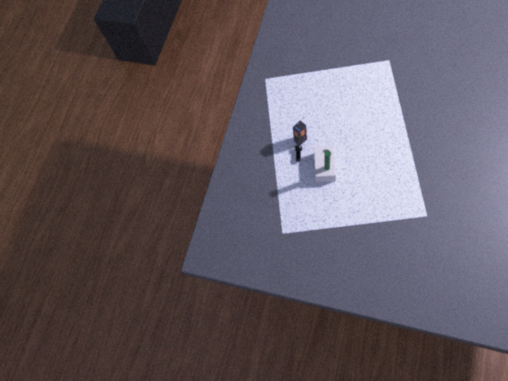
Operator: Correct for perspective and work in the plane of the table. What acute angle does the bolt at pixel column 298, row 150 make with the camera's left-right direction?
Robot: 86°
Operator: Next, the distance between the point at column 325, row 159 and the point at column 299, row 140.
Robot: 4 inches
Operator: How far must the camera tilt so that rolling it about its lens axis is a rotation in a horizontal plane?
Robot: 24°
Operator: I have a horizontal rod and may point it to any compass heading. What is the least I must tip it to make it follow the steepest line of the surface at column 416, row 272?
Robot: 0°
